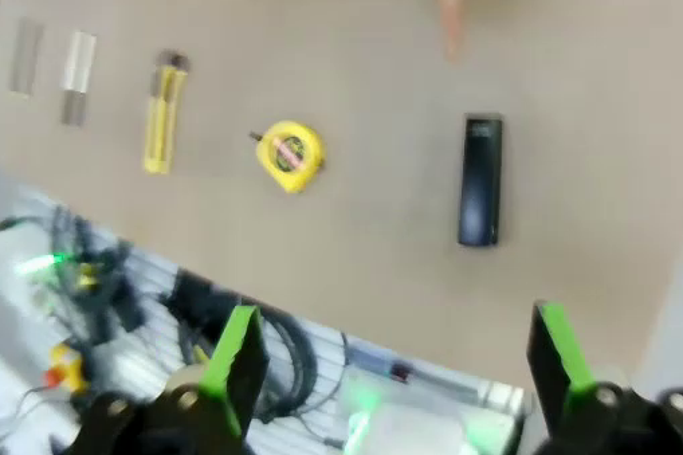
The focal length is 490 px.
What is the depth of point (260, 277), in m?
0.510
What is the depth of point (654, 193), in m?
0.399
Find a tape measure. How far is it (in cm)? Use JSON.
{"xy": [289, 149], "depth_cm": 47.1}
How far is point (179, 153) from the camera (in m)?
0.537
